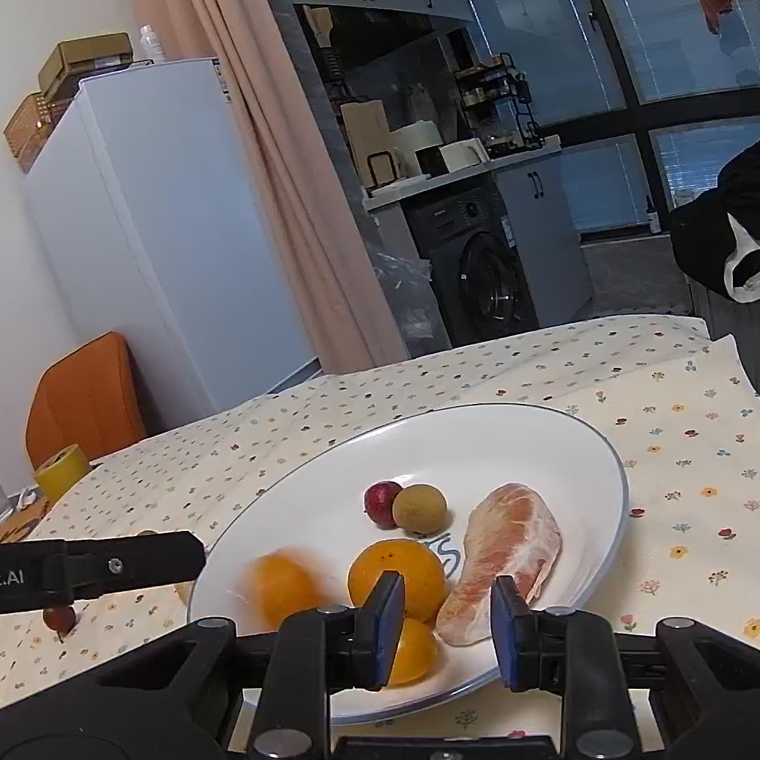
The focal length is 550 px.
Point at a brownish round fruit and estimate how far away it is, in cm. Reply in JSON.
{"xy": [419, 508], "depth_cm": 26.9}
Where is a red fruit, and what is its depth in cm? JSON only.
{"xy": [378, 498], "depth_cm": 28.9}
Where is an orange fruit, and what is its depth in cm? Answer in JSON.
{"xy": [280, 587], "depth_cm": 20.5}
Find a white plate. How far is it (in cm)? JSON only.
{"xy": [472, 449], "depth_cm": 30.3}
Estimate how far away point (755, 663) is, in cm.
7.2
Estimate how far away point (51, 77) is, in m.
0.791
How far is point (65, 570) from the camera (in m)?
0.129
